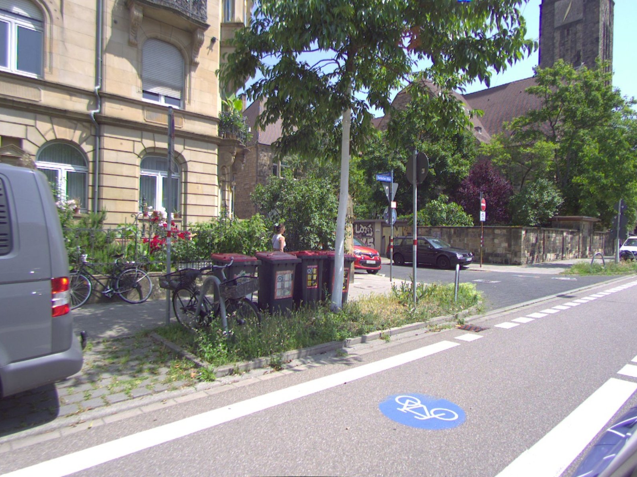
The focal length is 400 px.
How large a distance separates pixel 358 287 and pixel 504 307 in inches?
137

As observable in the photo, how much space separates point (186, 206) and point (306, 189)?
18.8ft

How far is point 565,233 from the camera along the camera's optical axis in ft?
78.1

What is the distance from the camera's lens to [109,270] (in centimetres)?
758

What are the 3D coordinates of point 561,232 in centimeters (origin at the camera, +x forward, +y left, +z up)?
(2326, -1392, 31)

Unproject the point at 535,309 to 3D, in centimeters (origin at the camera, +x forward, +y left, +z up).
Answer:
(842, -449, -143)

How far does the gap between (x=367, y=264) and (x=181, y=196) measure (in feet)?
23.9

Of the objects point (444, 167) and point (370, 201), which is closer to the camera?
point (444, 167)

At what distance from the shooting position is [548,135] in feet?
88.0

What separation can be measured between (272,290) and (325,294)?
135 centimetres

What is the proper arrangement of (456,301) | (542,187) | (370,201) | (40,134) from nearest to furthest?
1. (456,301)
2. (40,134)
3. (542,187)
4. (370,201)

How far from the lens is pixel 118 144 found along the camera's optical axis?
41.0 ft

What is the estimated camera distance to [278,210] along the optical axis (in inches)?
444

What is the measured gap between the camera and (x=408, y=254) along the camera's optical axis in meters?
19.9

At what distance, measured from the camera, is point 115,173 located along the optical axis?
12.4 metres

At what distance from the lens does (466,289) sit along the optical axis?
375 inches

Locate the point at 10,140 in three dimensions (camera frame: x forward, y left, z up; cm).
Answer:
(1088, 878, 270)

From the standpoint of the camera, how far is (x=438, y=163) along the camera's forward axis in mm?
27179

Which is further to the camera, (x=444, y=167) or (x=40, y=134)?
(x=444, y=167)

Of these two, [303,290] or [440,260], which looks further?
[440,260]

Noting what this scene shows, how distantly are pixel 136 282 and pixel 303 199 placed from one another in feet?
15.7

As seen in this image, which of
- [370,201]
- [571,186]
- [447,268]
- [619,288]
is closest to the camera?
[619,288]

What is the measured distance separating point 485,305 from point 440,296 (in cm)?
91
